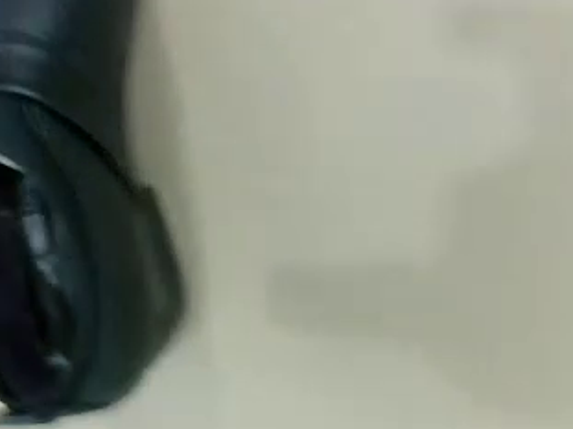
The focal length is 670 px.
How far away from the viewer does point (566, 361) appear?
264 millimetres

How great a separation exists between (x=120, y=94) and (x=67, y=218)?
0.064m

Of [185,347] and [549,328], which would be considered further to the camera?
[185,347]

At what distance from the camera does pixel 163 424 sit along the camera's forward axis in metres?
0.316

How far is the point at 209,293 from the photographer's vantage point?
0.295 meters

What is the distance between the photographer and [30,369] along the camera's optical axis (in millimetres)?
217

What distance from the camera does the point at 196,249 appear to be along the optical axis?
0.958 ft

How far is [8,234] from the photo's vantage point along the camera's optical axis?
21.0cm

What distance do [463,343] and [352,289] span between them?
53 mm

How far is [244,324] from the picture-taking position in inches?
11.59

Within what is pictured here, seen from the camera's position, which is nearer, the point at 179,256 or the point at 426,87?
the point at 426,87

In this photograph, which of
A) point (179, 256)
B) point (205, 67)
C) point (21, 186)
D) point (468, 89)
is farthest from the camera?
point (179, 256)

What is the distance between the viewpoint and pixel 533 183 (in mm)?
253

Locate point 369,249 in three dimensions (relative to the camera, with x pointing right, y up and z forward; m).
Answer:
(0.034, -0.014, 0.274)

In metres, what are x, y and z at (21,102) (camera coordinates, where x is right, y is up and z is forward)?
(-0.084, 0.037, 0.201)

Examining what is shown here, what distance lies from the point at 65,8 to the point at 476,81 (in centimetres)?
15.5

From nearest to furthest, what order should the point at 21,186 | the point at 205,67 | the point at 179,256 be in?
the point at 21,186, the point at 205,67, the point at 179,256

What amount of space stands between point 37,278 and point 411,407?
0.170 m

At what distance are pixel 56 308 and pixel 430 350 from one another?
155mm

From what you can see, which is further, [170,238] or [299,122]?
[170,238]

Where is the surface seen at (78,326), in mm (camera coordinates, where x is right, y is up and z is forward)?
(-71, -37, 217)

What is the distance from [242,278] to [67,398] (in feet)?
0.325

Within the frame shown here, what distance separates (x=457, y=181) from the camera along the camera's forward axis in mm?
260
